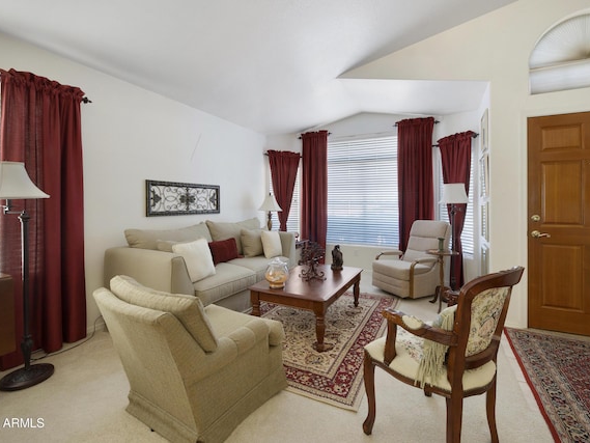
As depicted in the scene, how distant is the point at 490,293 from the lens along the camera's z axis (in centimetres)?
129

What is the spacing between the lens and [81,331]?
2.79 m

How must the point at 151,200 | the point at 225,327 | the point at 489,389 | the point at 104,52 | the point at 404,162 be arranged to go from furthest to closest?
the point at 404,162, the point at 151,200, the point at 104,52, the point at 225,327, the point at 489,389

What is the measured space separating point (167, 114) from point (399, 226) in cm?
376

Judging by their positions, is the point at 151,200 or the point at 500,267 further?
the point at 151,200

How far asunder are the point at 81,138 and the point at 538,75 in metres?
4.46

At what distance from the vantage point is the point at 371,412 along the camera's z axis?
1.60 meters

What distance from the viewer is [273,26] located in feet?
8.52

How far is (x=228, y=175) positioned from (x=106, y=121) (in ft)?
6.46

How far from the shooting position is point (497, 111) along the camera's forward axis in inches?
116

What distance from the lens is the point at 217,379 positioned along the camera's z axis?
1.58 metres

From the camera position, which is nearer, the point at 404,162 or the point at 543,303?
the point at 543,303

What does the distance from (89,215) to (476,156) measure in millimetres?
4857

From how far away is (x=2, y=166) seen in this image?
203 centimetres

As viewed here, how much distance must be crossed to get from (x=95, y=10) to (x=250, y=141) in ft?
10.8

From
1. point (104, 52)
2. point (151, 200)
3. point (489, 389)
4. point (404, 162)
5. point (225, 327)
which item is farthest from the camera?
point (404, 162)

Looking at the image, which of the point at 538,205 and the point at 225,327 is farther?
the point at 538,205

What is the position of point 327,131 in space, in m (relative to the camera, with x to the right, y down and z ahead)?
(0.59, -1.64, 5.37)

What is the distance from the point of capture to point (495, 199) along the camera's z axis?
118 inches

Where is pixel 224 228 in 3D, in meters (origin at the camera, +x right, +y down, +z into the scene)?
(-0.99, 0.10, 4.22)

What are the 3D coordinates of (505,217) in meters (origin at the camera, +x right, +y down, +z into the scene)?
(2.14, -0.04, 2.95)

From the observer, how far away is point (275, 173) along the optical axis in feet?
18.4

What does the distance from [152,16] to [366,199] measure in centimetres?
398
